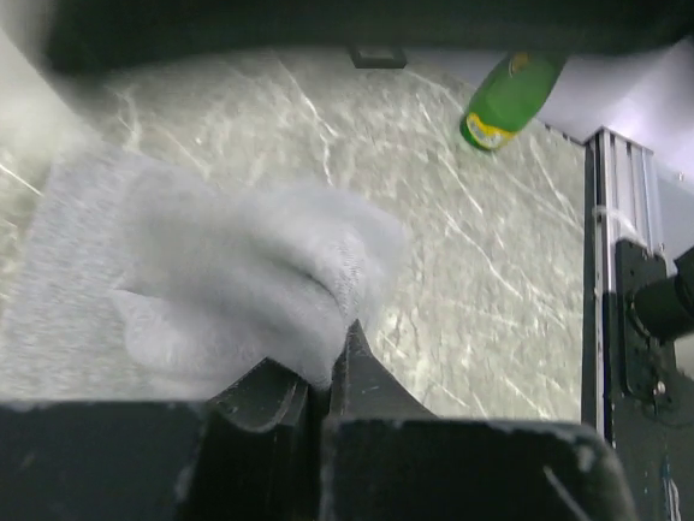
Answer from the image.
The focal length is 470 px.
### which is deeper pixel 159,212 or pixel 547,169
pixel 547,169

### Is pixel 527,142 nearer to the point the photo was taken from than pixel 541,371? Write 1 for yes and 0 for no.
0

### If you stretched a string from pixel 527,142 straight to pixel 547,169, how long would it be in centimetres? No need to be exact. Digits only.
4

### At what distance from the camera does pixel 331,453 appear in centimetres? No need to be exact. Digits only.
3

### Pixel 599,220 vs pixel 553,401: is the first one farther from the camera? Write 1 for yes and 0 for no.
1

### Could you tell me how far apart pixel 553,401 and pixel 159,212 really are in centimetres? No need to be exact. Digits only.
39

### how far is pixel 331,453 from pixel 541,371 in real life
(Unit: centimetres) No need to be exact. Digits only.
47

